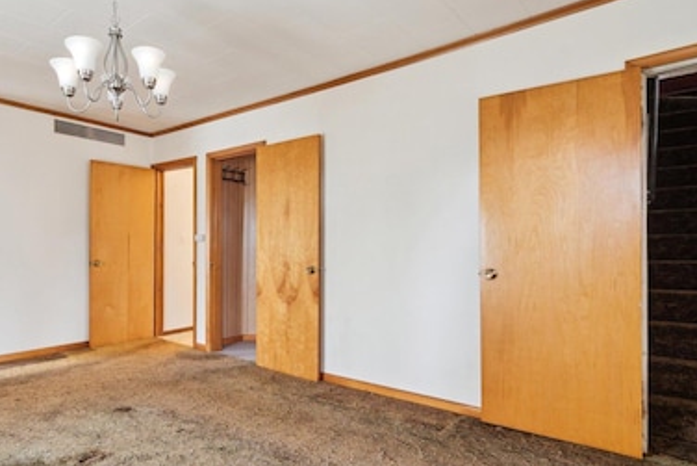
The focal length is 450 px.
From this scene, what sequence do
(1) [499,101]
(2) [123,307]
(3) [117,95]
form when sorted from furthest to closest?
(2) [123,307] → (1) [499,101] → (3) [117,95]

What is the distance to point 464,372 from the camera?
3299mm

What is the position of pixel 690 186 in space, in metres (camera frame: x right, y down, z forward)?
(2.88, -0.39, 4.40)

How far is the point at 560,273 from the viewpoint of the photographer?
116 inches

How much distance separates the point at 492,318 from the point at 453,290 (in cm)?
35

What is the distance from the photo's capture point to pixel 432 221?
347cm

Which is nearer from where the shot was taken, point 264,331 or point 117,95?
point 117,95

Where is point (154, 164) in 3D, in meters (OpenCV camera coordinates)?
(-2.50, -0.88, 5.45)

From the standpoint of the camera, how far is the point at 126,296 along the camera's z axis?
5109mm

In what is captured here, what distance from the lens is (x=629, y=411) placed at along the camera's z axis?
8.99ft

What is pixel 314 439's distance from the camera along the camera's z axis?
274cm

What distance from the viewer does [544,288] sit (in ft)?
9.77

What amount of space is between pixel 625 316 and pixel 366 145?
6.94ft

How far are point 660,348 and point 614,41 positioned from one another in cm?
210

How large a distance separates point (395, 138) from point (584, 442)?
236 centimetres

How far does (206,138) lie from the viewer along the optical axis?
501 centimetres

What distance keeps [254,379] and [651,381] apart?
2.92 meters

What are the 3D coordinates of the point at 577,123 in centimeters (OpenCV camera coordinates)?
(132, -64, 293)

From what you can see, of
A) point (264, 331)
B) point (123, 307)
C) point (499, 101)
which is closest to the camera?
point (499, 101)

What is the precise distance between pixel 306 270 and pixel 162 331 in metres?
2.68

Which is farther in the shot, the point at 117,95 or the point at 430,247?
the point at 430,247

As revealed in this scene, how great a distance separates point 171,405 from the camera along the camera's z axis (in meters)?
3.14

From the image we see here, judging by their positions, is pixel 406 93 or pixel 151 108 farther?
pixel 151 108
